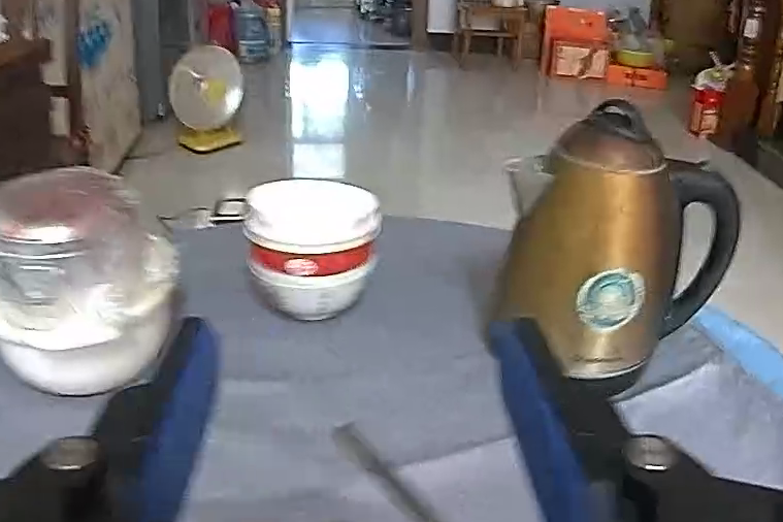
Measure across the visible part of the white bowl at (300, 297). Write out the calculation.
Actual span ≈ 9.1 cm
Edges: (261, 290), (363, 288)
Span in pixels = √((363 − 261)² + (290 − 288)²) = 102 px
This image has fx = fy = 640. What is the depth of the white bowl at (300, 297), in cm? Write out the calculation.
Depth = focal length × actual span ÷ span in pixels = 640 × 9.1 ÷ 102 = 57.1 cm
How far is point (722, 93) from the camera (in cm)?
293.3
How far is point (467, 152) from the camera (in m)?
2.802
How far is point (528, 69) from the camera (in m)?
4.301
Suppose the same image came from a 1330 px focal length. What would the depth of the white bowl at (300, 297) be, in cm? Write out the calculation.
Depth = focal length × actual span ÷ span in pixels = 1330 × 9.1 ÷ 102 = 118.7 cm
